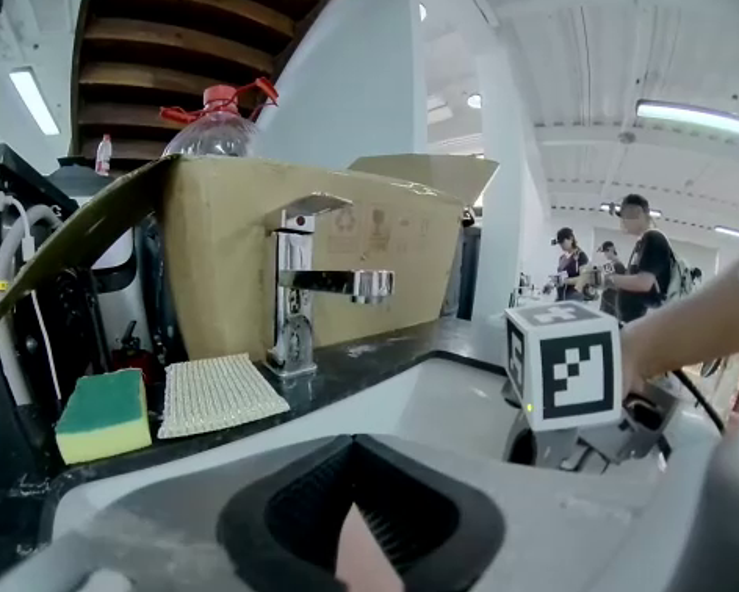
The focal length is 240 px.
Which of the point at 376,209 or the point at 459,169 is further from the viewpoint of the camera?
the point at 459,169

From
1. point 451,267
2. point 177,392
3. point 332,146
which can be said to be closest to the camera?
point 177,392

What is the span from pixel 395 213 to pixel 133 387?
38.1 cm

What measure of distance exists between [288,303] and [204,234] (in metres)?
0.113

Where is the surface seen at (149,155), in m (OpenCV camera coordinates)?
(-1.550, -1.063, 1.165)

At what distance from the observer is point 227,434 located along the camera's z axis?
13.5cm

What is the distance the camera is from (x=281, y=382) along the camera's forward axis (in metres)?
0.214

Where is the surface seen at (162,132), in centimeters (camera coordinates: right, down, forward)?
(-138.5, -117.5, 110.3)

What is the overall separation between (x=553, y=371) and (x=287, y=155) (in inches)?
65.45

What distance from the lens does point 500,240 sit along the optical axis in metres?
1.307

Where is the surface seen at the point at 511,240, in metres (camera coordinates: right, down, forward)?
(0.818, -0.326, 1.267)

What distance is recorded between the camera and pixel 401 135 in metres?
0.808

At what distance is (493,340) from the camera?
0.426 metres

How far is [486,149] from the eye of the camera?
132.2 centimetres

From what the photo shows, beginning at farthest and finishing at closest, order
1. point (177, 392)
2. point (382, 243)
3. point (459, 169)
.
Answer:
point (459, 169) > point (382, 243) > point (177, 392)

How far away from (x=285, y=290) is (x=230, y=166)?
0.455ft

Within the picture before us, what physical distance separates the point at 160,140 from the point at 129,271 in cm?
124.5

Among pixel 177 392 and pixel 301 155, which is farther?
pixel 301 155

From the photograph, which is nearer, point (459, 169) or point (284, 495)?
point (284, 495)

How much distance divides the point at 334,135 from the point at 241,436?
1272 millimetres

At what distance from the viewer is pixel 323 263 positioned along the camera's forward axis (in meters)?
0.301

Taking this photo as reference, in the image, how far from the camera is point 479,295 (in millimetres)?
1396

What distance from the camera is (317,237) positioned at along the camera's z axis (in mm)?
284
